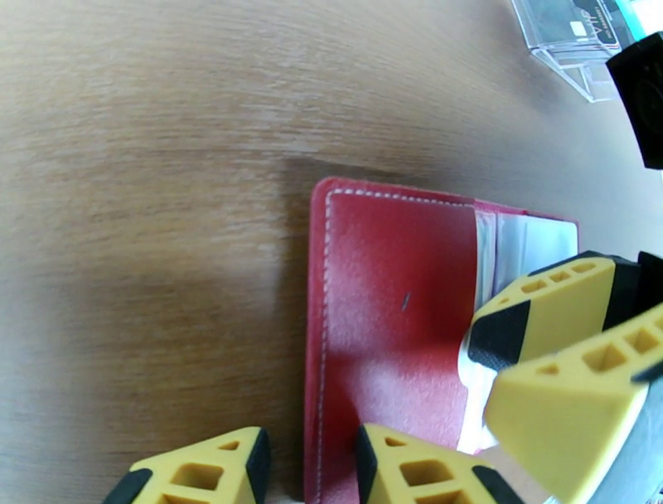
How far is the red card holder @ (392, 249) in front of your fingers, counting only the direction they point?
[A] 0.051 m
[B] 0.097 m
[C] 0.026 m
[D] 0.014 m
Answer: C
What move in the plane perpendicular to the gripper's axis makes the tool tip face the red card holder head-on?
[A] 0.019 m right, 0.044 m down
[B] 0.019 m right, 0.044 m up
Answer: B
